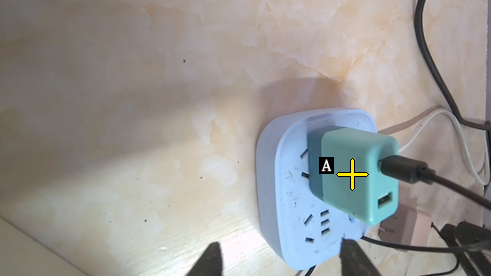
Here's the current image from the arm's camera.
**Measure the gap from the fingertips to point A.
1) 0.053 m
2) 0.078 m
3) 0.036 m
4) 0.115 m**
1

